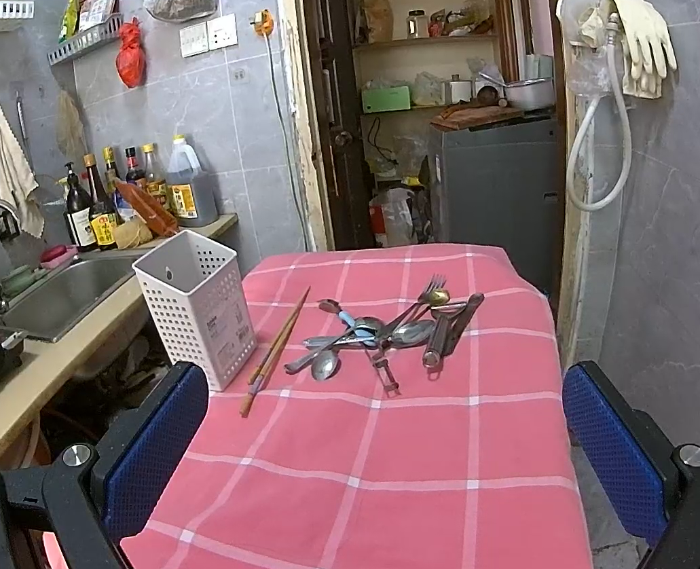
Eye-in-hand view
### So how far is the surface at (622,436) from the surface at (83,372)?
0.921 m

### Give me the depth of the surface at (83,372).
0.736 m

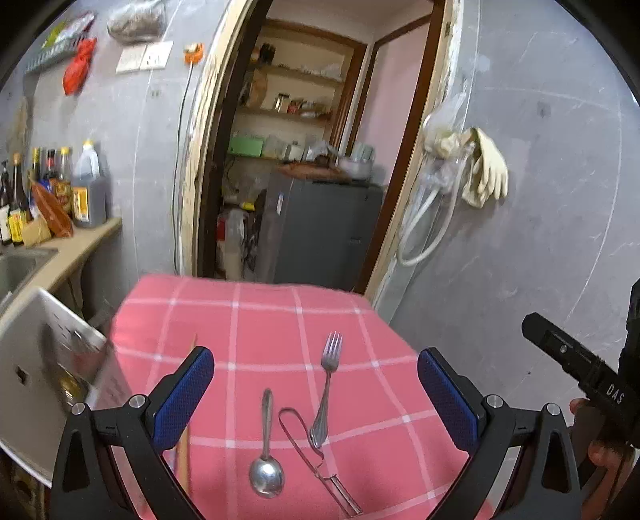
### So how far is the surface at (456,96) from the surface at (504,352)?
0.841 m

### Give me the depth of the surface at (504,352).
0.514 m

